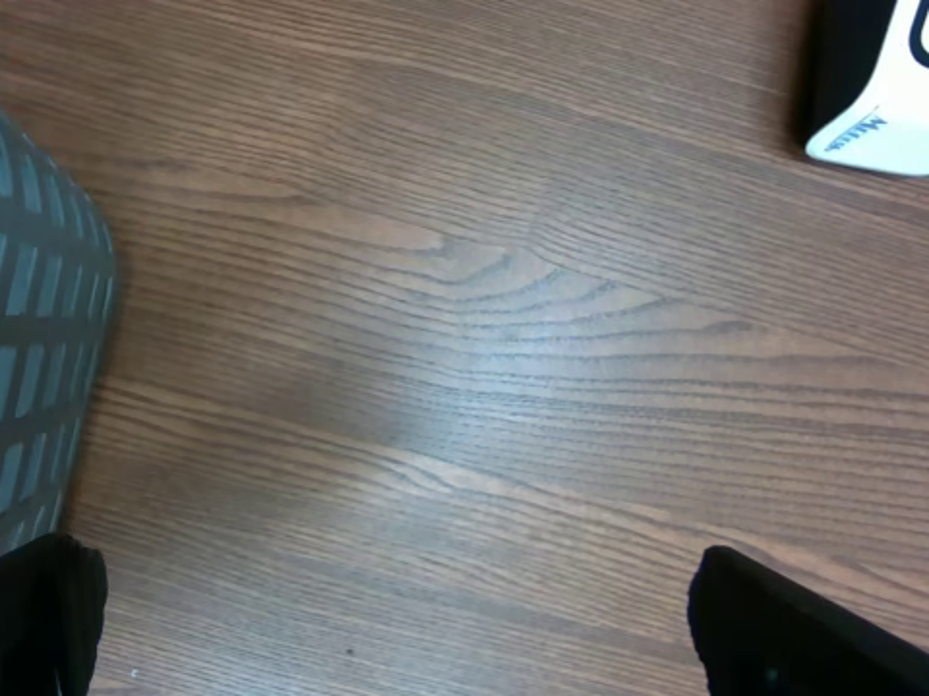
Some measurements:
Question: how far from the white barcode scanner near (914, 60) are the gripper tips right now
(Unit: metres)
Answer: 0.364 m.

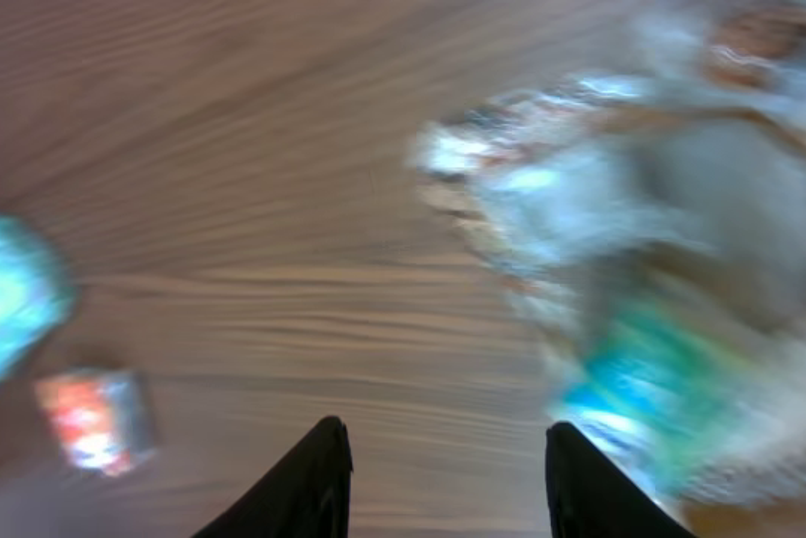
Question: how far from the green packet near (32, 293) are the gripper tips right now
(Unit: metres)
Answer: 0.364 m.

